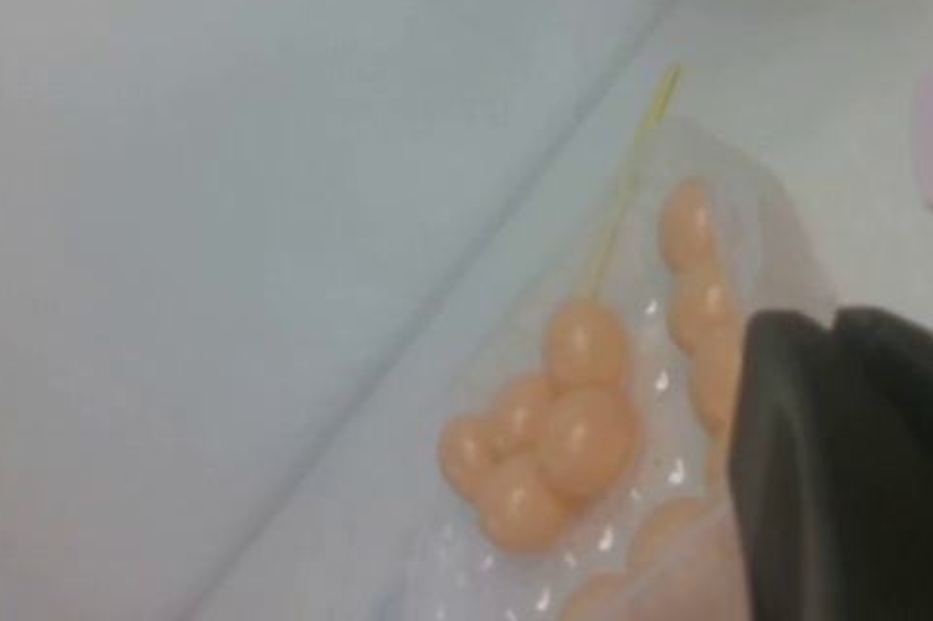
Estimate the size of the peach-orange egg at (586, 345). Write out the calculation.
Actual span ≈ 4.2 cm
Endpoints: (586, 299), (586, 386)
Span in the image = 386 - 299 = 87 px
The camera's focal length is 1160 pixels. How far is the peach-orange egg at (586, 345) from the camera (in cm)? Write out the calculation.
Depth = focal length × actual span / span in the image = 1160 × 4.2 / 87 = 56.0 cm
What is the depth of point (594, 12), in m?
0.74
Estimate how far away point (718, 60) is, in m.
0.66
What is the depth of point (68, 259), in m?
0.76
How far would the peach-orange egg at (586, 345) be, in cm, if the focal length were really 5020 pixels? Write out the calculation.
Depth = focal length × actual span / span in the image = 5020 × 4.2 / 87 = 242.3 cm
